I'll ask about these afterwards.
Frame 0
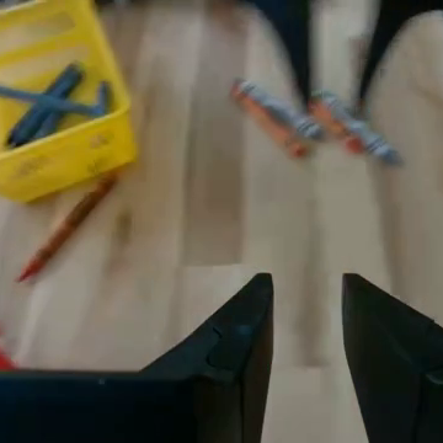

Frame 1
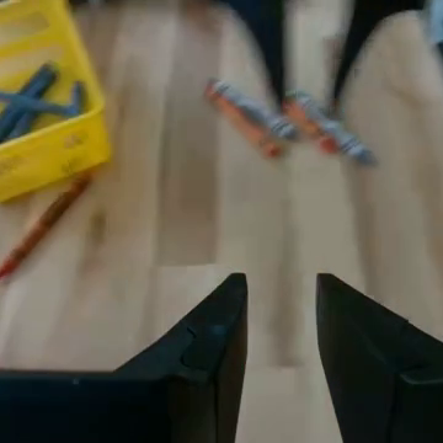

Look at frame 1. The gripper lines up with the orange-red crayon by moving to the left.
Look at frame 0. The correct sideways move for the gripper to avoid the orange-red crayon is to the right.
